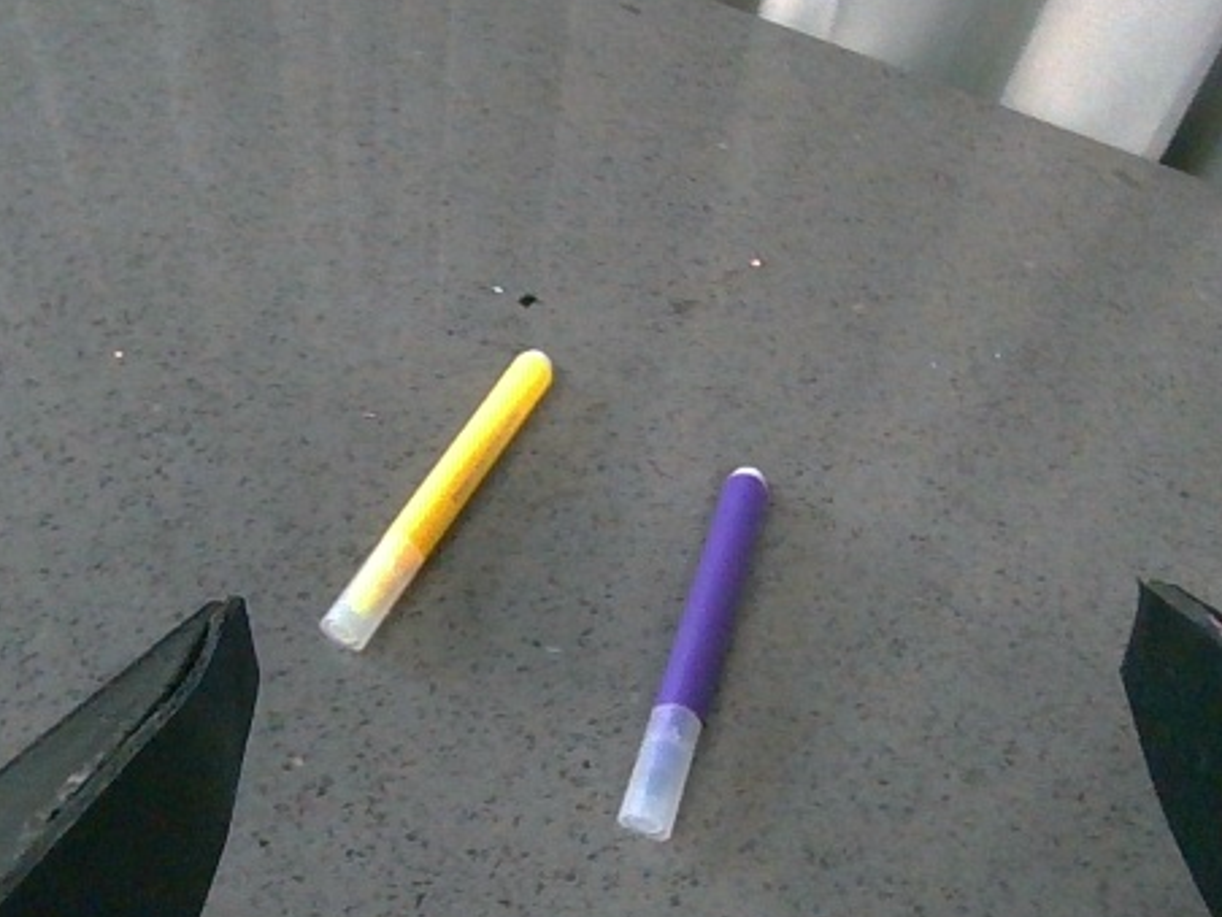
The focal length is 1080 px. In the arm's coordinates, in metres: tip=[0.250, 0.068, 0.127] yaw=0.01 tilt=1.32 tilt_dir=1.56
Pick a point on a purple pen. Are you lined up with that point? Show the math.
Purple pen: at (704, 631)
Where the gripper would land if lowered vertically: below the image
Error right in the image ≈ 0.057 m
Error up in the image ≈ 0.134 m
Image right, in the arm's axes = (cos(yaw), sin(yaw)) = (cos(0.01), sin(0.01)) = (1.000, 0.010)
Image up, in the arm's axes = (-sin(yaw), cos(yaw)) = (-0.010, 1.000)
Move = error right * image right + error up * image up = 0.057 * (1.000, 0.010) + 0.134 * (-0.010, 1.000) = (0.056, 0.135) m
Target = tip + move = (0.250, 0.068) + (0.056, 0.135) = (0.306, 0.203) m
Length of the move = sqrt(0.056^2 + 0.135^2) = 0.146 m
Lined up (within 0.02 m)? 0.146 >= 0.02, so no
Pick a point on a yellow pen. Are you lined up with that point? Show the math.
Yellow pen: at (369, 599)
Where the gripper would land if lowered vertically: below the image
Error right in the image ≈ -0.048 m
Error up in the image ≈ 0.136 m
Image right, in the arm's axes = (cos(yaw), sin(yaw)) = (cos(0.01), sin(0.01)) = (1.000, 0.010)
Image up, in the arm's axes = (-sin(yaw), cos(yaw)) = (-0.010, 1.000)
Move = error right * image right + error up * image up = -0.048 * (1.000, 0.010) + 0.136 * (-0.010, 1.000) = (-0.049, 0.136) m
Target = tip + move = (0.250, 0.068) + (-0.049, 0.136) = (0.201, 0.204) m
Length of the move = sqrt((-0.049)^2 + 0.136^2) = 0.145 m
Lined up (within 0.02 m)? 0.145 >= 0.02, so no
